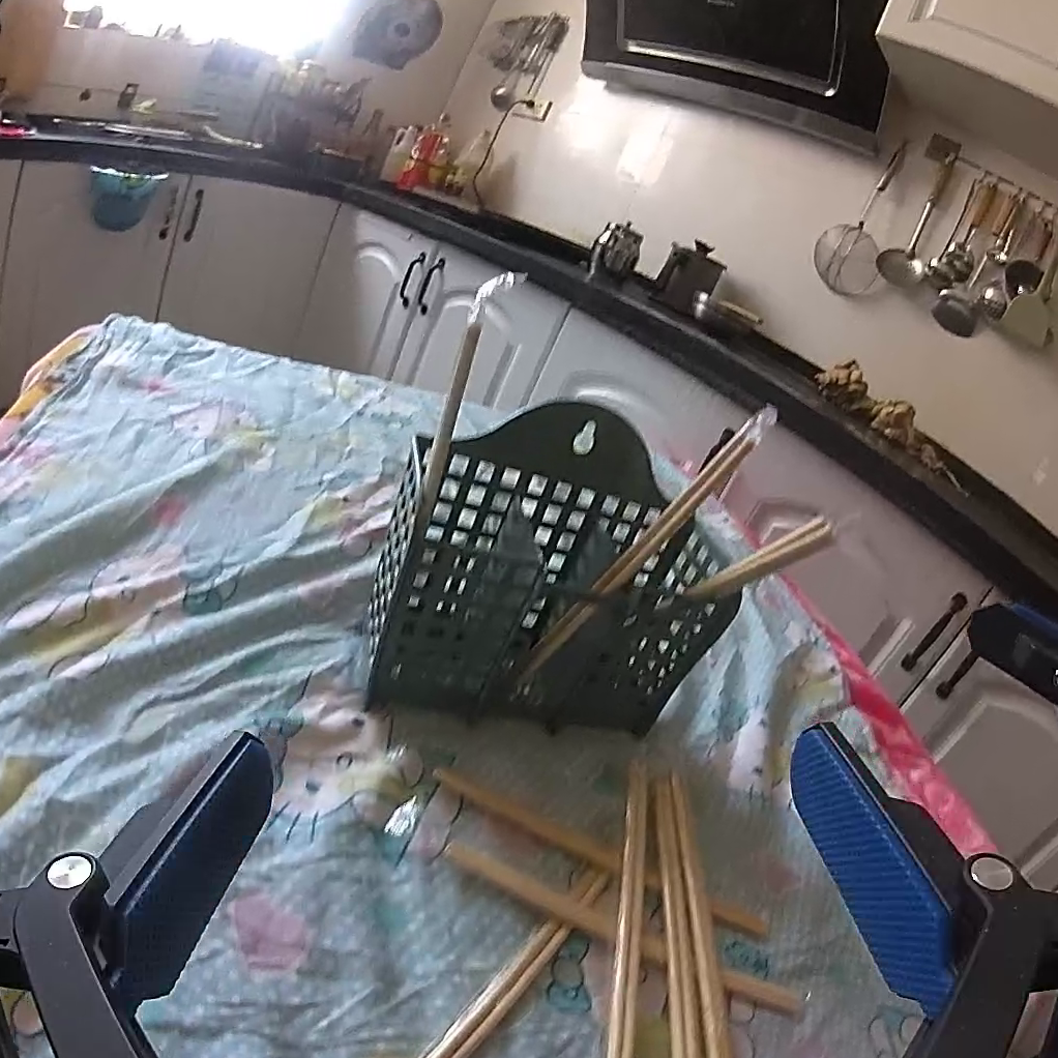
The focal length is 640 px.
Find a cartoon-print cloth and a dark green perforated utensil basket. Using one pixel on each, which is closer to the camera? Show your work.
Cartoon-print cloth: at (147, 578), depth ≈ 31.2 cm
Dark green perforated utensil basket: at (544, 499), depth ≈ 34.7 cm
Compare the depths: 31.2 < 34.7
Closer: cartoon-print cloth
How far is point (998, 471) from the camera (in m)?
1.017
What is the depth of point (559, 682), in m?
0.338
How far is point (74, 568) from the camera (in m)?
0.291
